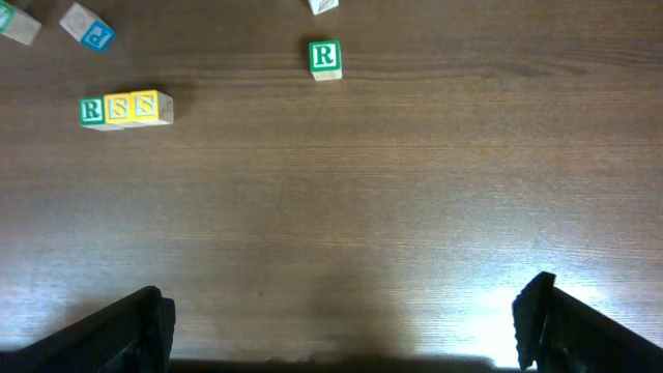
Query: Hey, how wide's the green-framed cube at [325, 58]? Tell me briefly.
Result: Looks like 0.031m.
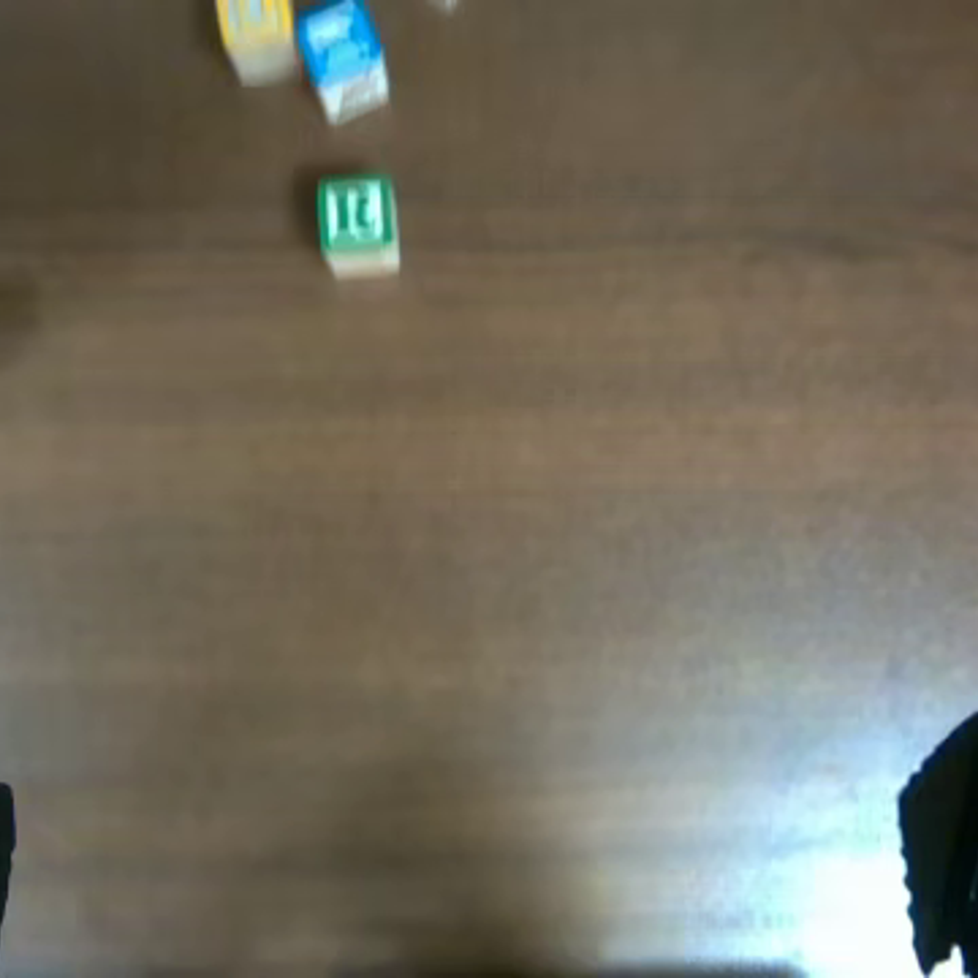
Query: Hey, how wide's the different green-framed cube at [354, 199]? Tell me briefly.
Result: Looks like 0.033m.
